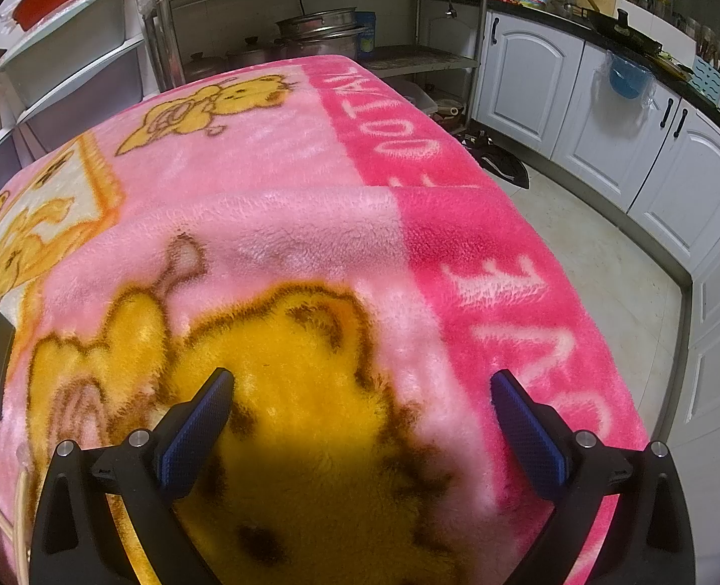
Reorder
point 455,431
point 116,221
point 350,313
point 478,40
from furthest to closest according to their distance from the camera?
1. point 478,40
2. point 116,221
3. point 350,313
4. point 455,431

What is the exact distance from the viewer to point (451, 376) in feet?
0.345

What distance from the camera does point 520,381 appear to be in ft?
0.335

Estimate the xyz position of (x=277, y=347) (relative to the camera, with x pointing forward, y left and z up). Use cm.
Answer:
(11.1, 3.1, -2.1)

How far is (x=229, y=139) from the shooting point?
21.1 cm

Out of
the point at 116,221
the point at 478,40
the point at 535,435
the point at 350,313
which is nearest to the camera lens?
the point at 535,435

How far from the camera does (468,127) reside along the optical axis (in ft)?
4.005

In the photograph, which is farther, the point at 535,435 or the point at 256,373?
the point at 256,373

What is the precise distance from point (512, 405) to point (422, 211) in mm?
90

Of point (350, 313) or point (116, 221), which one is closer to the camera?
point (350, 313)

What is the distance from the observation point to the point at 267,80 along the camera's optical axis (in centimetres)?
31.2

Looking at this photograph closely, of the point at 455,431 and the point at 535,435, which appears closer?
the point at 535,435

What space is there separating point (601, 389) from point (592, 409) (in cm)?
1.1

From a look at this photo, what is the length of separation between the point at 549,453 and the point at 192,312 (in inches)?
5.52

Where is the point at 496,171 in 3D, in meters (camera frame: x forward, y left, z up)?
(1.138, -0.575, 0.510)

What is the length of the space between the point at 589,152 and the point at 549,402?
131.9cm

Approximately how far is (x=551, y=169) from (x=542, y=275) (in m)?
1.350

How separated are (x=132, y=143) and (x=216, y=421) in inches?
12.59

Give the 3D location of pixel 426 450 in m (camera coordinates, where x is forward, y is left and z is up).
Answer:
(0.091, -0.022, -0.052)

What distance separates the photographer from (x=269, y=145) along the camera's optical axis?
19.9 centimetres

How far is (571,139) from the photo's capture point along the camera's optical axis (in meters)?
0.927

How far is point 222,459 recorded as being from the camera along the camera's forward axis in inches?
3.43

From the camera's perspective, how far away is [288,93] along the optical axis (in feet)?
0.870
